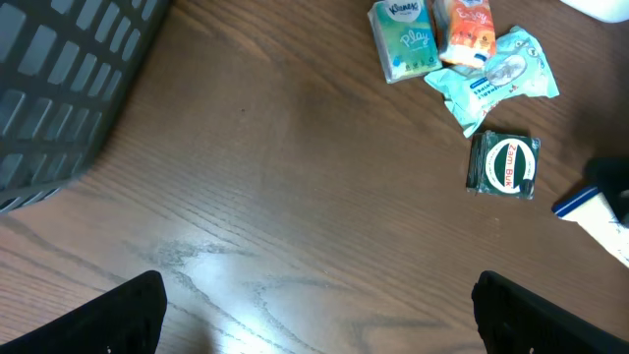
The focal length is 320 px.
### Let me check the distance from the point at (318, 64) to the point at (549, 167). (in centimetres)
28.1 cm.

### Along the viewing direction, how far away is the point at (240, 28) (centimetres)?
30.9 cm.

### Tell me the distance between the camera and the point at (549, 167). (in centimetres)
35.4 cm.

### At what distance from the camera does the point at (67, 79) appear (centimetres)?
19.1 cm.

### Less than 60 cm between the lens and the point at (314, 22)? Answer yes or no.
Yes.

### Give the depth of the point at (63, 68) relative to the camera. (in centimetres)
18.3 cm.

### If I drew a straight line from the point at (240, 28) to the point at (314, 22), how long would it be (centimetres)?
7.3 cm.

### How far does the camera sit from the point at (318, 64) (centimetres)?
31.9 cm.

